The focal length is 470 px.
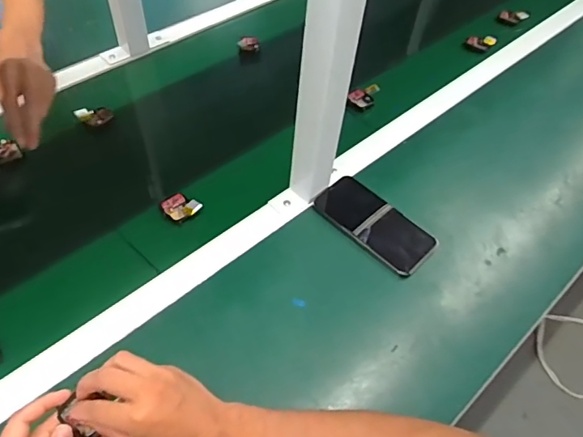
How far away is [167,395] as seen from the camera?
382 mm

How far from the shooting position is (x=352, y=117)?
0.769 metres

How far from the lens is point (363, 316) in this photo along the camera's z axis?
1.778 ft

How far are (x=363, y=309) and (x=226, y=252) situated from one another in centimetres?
17.7

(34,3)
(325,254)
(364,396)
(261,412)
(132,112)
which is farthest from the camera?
(132,112)

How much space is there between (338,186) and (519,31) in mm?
559

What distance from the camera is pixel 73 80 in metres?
0.803

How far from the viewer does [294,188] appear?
0.636 meters

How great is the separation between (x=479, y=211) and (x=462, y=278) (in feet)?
0.397

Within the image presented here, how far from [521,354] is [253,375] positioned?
959mm

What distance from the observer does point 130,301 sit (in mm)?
539

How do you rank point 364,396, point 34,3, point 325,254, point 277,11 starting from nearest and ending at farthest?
point 364,396, point 325,254, point 34,3, point 277,11

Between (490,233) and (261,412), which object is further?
(490,233)

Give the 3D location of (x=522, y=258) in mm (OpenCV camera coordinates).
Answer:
(290, 51, 603)

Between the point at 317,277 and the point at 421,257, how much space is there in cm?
13.6

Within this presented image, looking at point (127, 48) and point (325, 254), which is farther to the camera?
point (127, 48)

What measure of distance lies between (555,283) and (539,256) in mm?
38

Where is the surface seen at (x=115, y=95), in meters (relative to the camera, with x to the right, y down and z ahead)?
(-0.342, -0.237, 0.912)

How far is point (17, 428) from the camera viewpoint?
38.1 centimetres

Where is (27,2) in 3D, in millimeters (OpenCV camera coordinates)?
(-401, -328, 714)

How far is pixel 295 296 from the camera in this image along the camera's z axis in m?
0.545

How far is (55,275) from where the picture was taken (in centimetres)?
55.1

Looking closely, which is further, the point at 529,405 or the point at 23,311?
the point at 529,405
